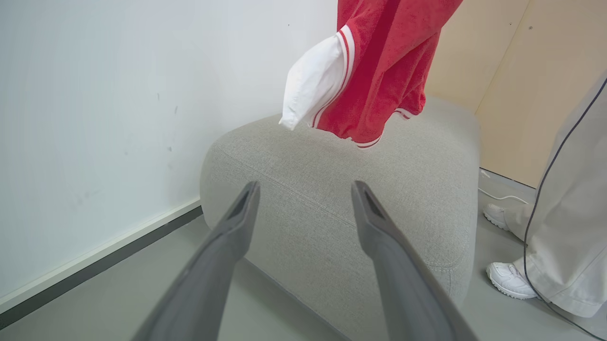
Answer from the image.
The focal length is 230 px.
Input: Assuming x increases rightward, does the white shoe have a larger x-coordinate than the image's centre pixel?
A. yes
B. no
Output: A. yes
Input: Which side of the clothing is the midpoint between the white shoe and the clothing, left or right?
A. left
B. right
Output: B. right
